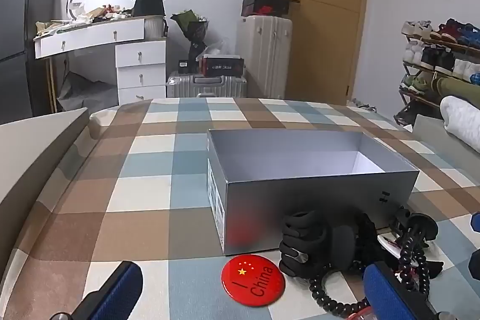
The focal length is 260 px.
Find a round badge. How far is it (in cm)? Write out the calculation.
Location: (251, 278)
Endpoints: (224, 266), (281, 295)
Size in the image = sqrt((281 - 224)^2 + (295 - 266)^2) = 64 px
True size: about 4.4 cm
Depth = focal length * true size / size in the image = 260 * 4.4 / 64 = 17.9 cm
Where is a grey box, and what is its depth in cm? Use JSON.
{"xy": [291, 185], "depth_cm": 17.0}
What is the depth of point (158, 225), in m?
0.213
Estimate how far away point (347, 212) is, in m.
0.202
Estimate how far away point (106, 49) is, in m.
1.616
